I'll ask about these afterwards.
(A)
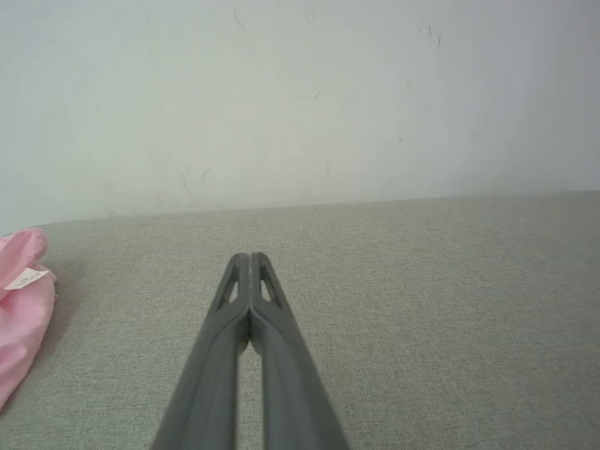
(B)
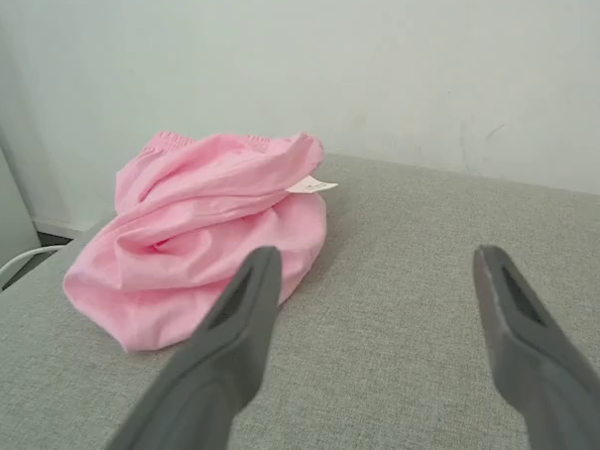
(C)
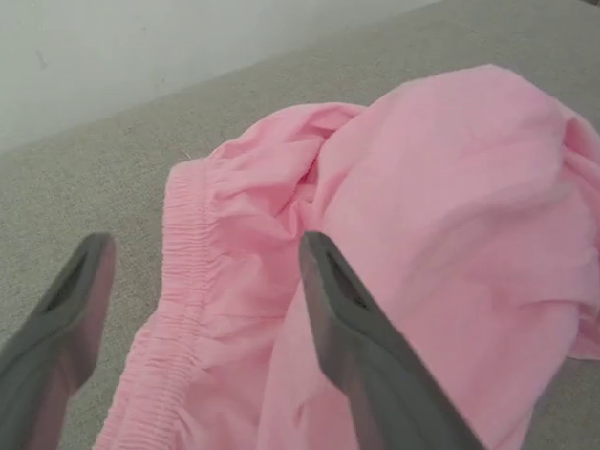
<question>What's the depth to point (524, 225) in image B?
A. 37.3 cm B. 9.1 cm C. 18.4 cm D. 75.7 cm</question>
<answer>A. 37.3 cm</answer>
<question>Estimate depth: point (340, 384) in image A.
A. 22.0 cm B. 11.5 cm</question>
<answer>A. 22.0 cm</answer>
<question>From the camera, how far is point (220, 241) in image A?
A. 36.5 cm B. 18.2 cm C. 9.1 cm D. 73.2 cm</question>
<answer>A. 36.5 cm</answer>
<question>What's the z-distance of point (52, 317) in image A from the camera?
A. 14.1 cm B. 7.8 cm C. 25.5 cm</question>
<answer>C. 25.5 cm</answer>
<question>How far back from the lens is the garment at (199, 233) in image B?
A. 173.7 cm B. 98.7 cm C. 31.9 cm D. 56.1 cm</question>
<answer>C. 31.9 cm</answer>
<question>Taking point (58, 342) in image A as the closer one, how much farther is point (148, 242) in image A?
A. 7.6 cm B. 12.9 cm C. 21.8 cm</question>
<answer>B. 12.9 cm</answer>
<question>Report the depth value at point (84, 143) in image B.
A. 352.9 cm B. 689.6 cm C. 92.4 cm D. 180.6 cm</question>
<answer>C. 92.4 cm</answer>
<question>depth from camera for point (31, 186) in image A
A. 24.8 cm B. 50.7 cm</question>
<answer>B. 50.7 cm</answer>
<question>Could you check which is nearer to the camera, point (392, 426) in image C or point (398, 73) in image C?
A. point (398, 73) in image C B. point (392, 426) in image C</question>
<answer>B. point (392, 426) in image C</answer>
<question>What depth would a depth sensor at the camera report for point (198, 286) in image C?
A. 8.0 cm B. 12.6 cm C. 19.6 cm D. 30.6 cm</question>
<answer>C. 19.6 cm</answer>
